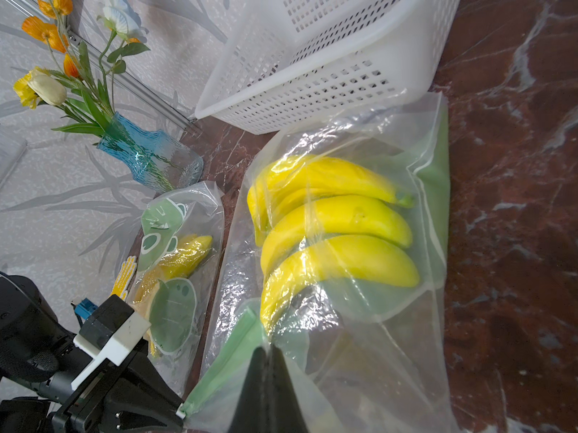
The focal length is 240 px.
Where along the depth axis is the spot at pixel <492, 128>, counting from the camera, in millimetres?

Somewhere near 197 millimetres.

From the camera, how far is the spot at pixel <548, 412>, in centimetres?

That's 13.0 centimetres.

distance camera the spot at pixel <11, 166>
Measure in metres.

Estimated at 0.554 metres.

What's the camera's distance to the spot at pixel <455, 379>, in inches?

Looks like 6.0 inches.

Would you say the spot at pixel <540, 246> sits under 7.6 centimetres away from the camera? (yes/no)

no

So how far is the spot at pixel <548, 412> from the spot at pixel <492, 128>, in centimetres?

It comes to 16.5 centimetres.

